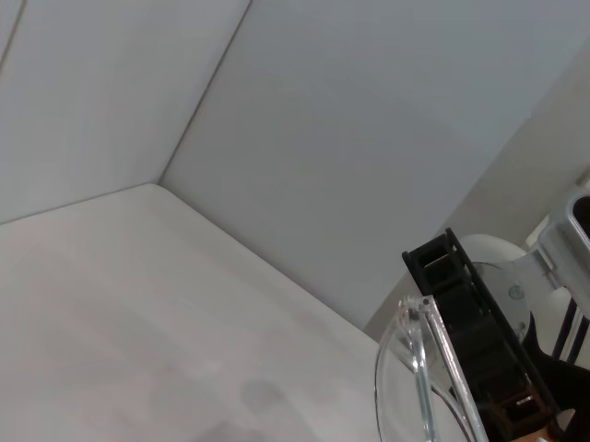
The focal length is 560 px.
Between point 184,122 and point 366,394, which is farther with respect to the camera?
point 184,122

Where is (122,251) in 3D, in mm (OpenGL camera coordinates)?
(-199, -34, -673)

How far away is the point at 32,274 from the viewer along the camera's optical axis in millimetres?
560

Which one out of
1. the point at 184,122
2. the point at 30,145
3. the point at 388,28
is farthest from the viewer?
the point at 184,122

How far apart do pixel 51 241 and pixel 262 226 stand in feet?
1.050

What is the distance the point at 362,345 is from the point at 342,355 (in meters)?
0.063

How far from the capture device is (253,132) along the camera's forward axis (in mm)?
821

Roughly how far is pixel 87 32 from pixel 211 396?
14.33 inches

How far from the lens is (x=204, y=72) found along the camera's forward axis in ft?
2.580

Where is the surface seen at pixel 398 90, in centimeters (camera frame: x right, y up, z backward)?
(14.5, 17.6, -74.5)

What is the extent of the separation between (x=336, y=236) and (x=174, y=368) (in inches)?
13.50

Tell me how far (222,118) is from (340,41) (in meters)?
0.203

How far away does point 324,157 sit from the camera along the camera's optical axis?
79.7 cm

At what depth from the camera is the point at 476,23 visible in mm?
699

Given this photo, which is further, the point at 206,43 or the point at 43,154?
the point at 206,43

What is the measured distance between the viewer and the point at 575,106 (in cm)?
156.6

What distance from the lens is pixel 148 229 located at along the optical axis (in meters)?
0.748

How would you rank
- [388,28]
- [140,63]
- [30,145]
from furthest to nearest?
[388,28] → [140,63] → [30,145]

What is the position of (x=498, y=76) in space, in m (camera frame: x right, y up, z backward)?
(0.261, 0.184, -0.707)

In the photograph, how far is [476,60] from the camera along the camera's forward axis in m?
0.710

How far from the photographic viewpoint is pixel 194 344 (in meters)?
0.600

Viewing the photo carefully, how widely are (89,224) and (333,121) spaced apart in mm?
349

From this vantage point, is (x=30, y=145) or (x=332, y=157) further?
(x=332, y=157)
